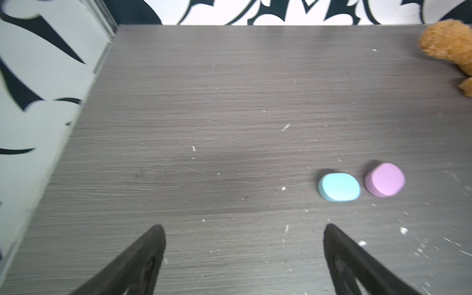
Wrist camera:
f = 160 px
[request] Which direction and how far sideways to align the fingertips with the pink toy (cm)?
[reply] Right: 23.3 centimetres.
[request] In this picture, how far from the camera is the pink toy (cm)?
[reply] Approximately 26.7 centimetres.
